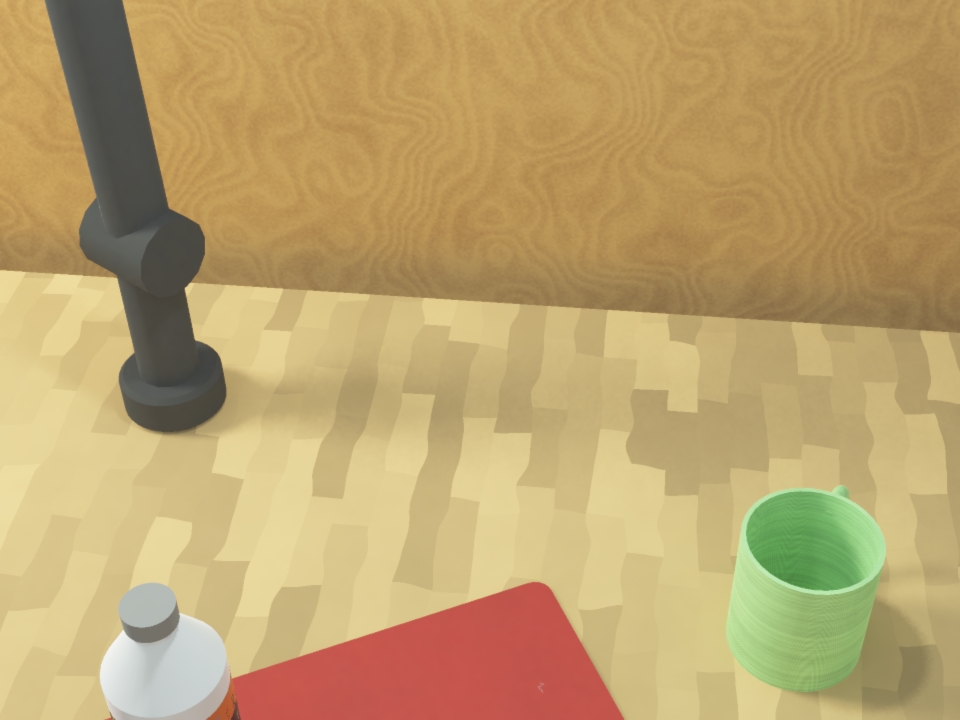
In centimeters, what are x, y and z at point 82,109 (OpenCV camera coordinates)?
(-25.9, -16.3, 91.0)

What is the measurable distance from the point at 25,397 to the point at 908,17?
29.06 inches

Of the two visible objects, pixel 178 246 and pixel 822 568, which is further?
pixel 178 246

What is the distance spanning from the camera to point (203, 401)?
107.2 centimetres

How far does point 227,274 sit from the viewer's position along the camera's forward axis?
49.95 inches

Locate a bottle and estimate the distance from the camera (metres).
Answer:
(166, 663), 0.739 metres

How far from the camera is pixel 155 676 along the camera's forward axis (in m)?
0.738

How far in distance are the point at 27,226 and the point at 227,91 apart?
0.255m

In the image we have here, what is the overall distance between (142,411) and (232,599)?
189 millimetres

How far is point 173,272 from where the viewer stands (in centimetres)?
99.8

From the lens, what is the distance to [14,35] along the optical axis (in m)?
1.133

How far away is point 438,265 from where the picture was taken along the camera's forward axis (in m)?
1.232

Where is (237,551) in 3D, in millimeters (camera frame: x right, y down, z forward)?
(-171, 135, 988)

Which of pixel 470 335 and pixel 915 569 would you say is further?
pixel 470 335

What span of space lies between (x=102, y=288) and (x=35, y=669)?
0.407m

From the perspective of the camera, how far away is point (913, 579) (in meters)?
0.958

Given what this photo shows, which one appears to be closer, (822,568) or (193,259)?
(822,568)

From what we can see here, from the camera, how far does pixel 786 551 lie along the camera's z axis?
3.048 feet
